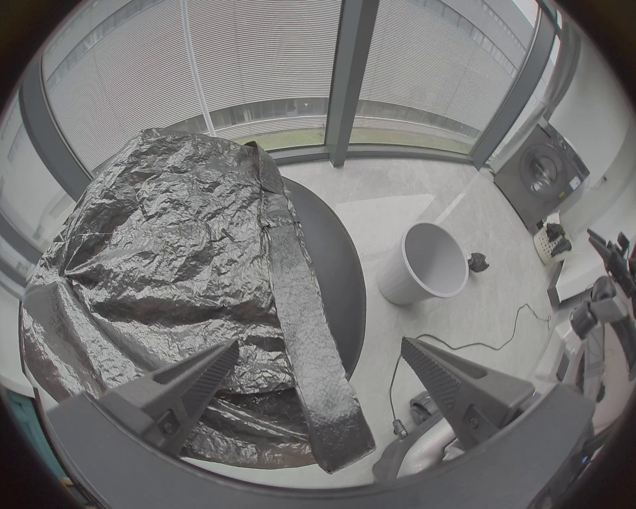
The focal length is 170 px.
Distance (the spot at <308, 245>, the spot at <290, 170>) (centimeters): 84.0
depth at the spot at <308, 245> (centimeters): 14.4
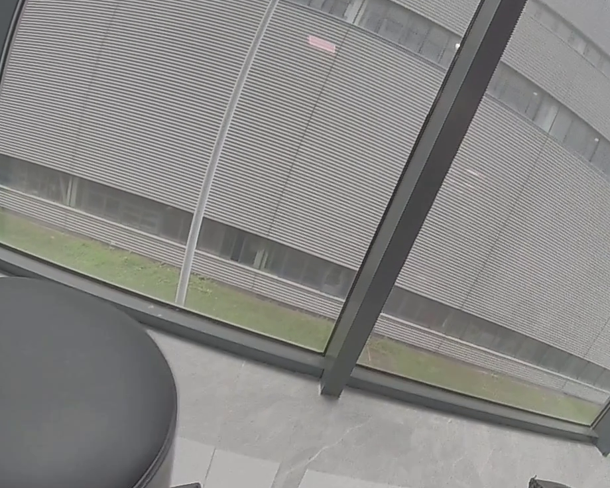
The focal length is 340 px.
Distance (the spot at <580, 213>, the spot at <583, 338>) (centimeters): 54.3
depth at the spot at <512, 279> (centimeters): 103.8
